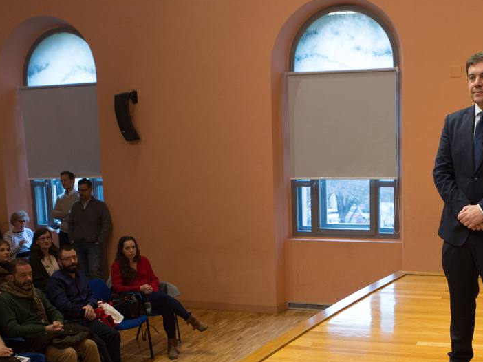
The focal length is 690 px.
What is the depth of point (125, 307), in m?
5.477
